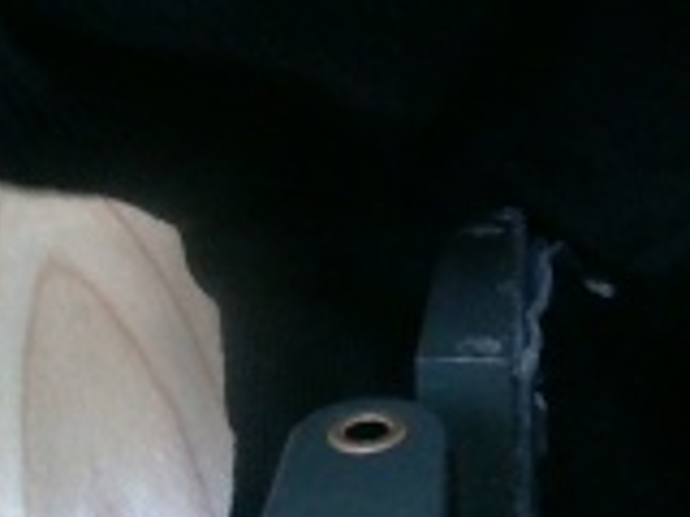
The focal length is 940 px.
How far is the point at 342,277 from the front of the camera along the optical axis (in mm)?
104

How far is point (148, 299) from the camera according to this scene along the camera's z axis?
0.459 ft

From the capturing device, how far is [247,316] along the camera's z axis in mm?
113

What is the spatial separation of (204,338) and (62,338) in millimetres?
22

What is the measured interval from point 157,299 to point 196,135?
0.055 meters

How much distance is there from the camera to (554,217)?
9.0cm

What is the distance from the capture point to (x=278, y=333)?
10.9cm

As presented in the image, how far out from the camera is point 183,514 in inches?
4.76

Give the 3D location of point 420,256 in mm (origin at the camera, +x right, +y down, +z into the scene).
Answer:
(8, 0, 100)

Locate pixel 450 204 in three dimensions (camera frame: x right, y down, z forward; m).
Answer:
(0.011, -0.005, 0.095)

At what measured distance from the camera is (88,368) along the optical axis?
138 millimetres

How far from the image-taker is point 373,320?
104mm

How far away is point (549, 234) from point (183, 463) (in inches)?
2.35

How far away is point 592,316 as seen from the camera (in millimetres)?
93

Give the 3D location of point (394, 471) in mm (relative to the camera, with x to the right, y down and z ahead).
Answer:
(3, 14, 62)

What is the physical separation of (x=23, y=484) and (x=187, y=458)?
0.076 feet
